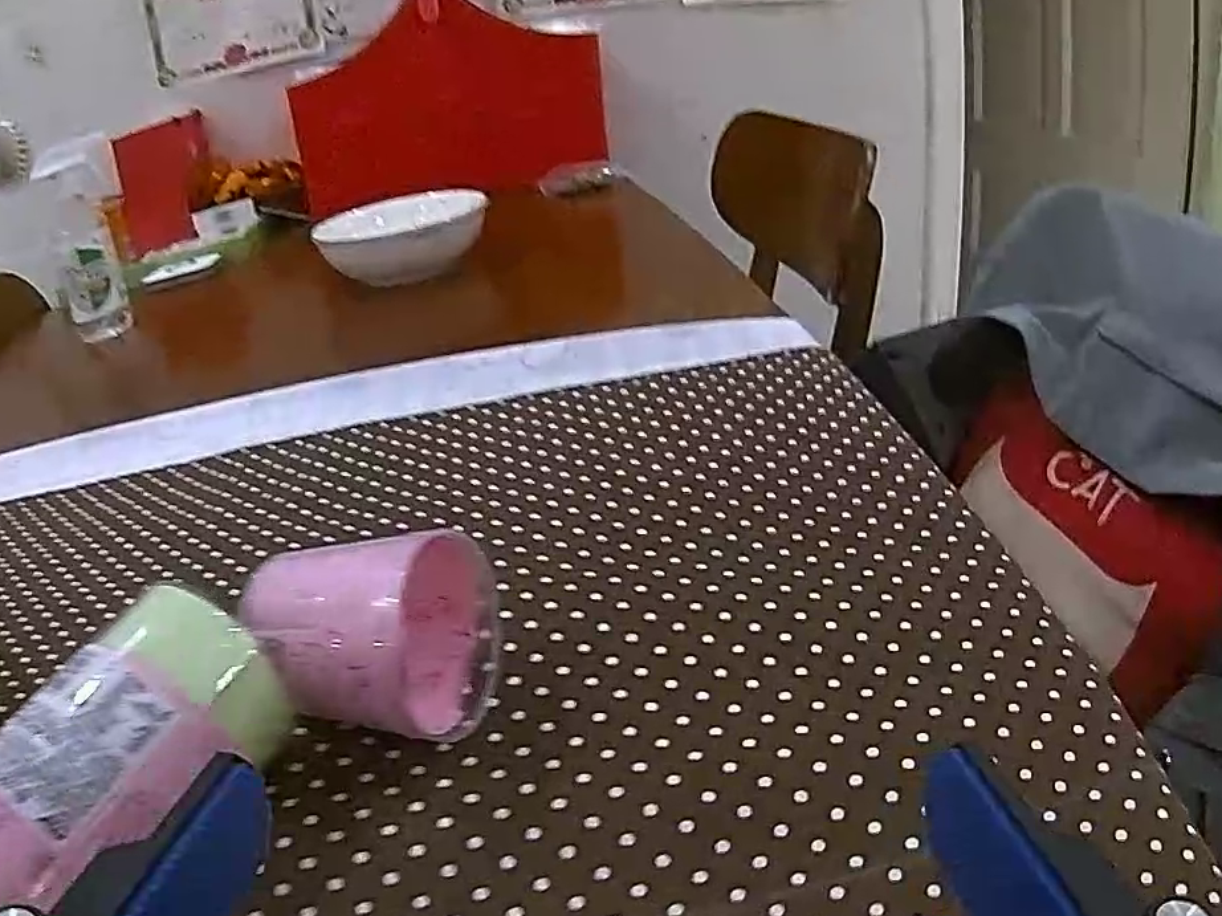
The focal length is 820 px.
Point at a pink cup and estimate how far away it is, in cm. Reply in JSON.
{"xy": [381, 626], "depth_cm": 24.3}
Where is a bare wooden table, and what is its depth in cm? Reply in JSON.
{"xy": [459, 302], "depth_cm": 65.9}
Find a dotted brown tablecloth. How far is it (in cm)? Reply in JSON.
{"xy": [660, 899], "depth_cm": 22.1}
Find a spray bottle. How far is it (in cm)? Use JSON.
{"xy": [89, 264], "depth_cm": 75.4}
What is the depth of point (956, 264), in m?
1.401
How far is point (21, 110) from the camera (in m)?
1.009
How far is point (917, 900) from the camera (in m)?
0.206
